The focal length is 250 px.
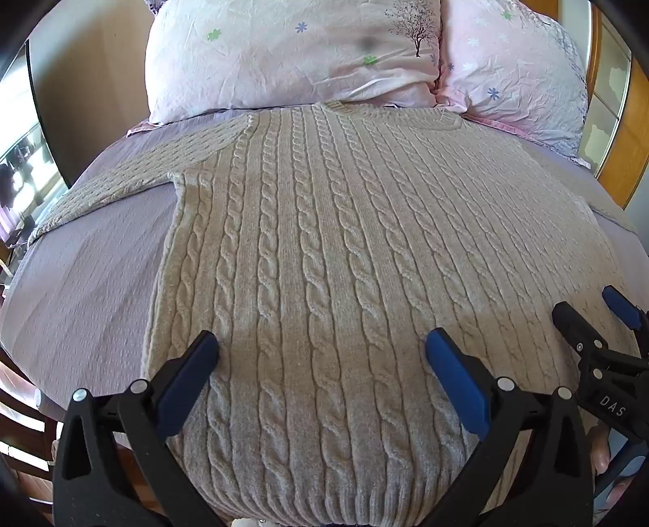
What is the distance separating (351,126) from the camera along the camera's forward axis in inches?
10.52

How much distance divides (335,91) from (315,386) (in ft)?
1.285

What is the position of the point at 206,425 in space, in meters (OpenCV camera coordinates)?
(-0.053, 0.073, 0.087)

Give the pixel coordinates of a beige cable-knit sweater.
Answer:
(325, 243)

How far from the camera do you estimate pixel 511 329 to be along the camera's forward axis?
113mm

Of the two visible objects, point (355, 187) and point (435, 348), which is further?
point (355, 187)

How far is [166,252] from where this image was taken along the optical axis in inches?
5.50

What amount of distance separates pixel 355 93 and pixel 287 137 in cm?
17.4

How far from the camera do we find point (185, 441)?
0.263ft

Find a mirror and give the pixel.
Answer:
(20, 153)

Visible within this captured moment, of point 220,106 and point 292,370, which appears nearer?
point 292,370

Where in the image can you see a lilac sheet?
[89,275]

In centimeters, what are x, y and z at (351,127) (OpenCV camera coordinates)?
(3.4, -16.4, 26.6)

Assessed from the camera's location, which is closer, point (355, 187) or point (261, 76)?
point (355, 187)

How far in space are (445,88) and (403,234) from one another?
38.1 cm

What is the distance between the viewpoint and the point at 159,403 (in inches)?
2.26

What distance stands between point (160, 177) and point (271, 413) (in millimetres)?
236

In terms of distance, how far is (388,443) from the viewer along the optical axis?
0.084 meters

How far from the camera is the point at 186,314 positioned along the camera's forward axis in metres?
0.119

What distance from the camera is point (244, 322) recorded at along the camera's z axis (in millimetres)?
119
